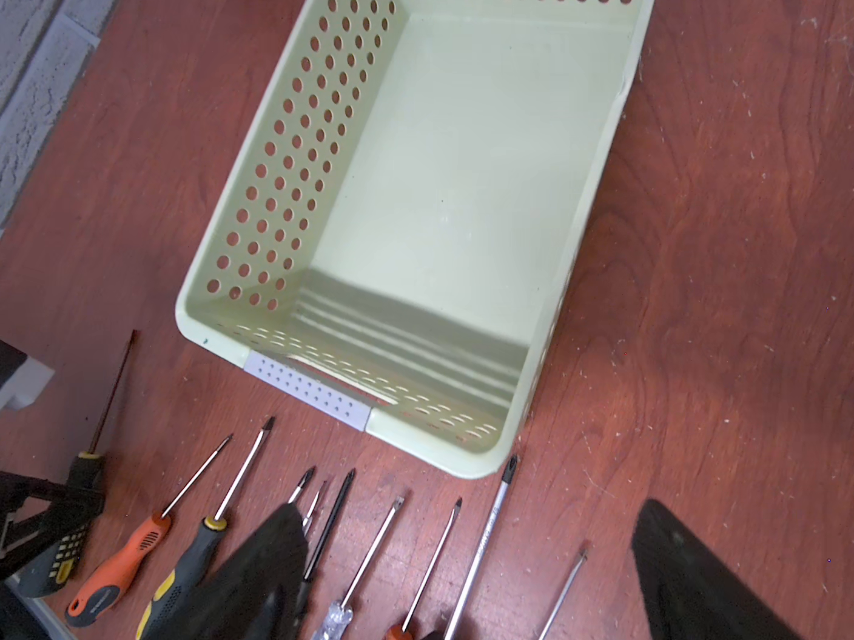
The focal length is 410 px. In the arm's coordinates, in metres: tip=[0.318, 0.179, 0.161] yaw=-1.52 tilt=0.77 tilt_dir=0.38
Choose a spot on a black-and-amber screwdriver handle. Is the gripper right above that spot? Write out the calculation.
Black-and-amber screwdriver handle: pixel (190, 569)
Where the gripper would land: (556, 458)
Error right in the picture ≈ -0.247 m
Error up in the picture ≈ -0.074 m
Picture right, in the arm's axes = (cos(yaw), sin(yaw)) = (cos(-1.52), sin(-1.52)) = (0.051, -0.999)
Picture up, in the arm's axes = (-sin(yaw), cos(yaw)) = (0.999, 0.051)
Move = error right × picture right + error up × picture up = -0.247 × (0.051, -0.999) + (-0.074) × (0.999, 0.051) = (-0.087, 0.243) m
New position = tip + move = (0.318, 0.179) + (-0.087, 0.243) = (0.231, 0.422) m
Length of the move = √((-0.087)² + 0.243²) = 0.258 m
Lined up (within 0.02 m)? 0.258 ≥ 0.02, so no
